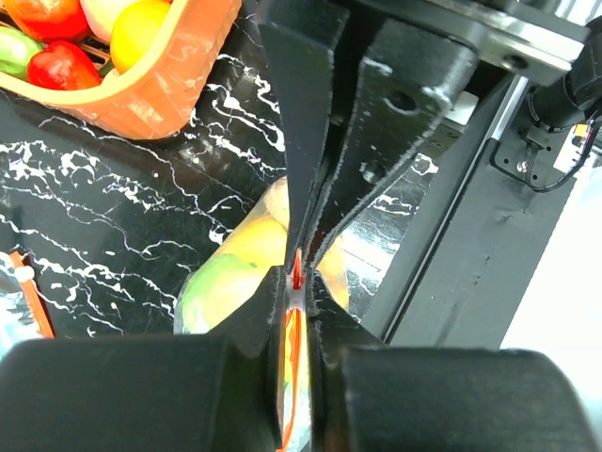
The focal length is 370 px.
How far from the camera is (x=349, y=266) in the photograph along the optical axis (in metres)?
0.428

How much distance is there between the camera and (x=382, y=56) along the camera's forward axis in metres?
0.078

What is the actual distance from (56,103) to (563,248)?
0.537 m

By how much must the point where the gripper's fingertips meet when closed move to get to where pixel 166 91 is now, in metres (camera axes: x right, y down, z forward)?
(-0.118, -0.140, 0.170)

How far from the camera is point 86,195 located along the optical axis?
41.7cm

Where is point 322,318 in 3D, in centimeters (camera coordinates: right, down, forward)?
(0.5, 2.3, 9.6)

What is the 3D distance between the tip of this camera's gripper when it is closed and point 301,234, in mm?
17

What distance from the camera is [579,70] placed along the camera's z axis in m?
0.358

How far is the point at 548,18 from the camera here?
0.079 meters

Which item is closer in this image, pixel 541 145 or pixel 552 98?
pixel 552 98

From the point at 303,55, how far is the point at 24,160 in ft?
1.504

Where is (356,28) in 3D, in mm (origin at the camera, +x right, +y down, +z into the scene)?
(13, -48, 87)

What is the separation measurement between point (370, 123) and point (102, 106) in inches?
10.20

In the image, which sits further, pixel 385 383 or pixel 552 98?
pixel 552 98

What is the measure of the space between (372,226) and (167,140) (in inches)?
10.18

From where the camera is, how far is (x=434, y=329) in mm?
427

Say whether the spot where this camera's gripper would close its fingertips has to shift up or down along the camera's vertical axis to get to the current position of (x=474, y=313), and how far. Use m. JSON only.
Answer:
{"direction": "down", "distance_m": 0.079}

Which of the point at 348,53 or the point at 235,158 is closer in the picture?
the point at 348,53

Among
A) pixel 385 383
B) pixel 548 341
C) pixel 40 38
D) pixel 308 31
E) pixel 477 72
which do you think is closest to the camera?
pixel 385 383

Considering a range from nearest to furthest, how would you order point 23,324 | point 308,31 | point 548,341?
point 308,31 → point 23,324 → point 548,341

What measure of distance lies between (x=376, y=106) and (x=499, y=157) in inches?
16.27

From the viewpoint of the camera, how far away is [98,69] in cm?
40.9

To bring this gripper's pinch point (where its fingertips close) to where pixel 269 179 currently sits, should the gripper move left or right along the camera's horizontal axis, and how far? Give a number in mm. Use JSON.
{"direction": "left", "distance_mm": 36}

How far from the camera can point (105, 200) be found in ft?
1.370

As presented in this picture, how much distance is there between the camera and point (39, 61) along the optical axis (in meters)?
0.346

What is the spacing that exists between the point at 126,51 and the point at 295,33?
10.72 inches

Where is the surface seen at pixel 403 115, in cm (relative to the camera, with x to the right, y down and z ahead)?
(2.4, -2.8, 8.8)
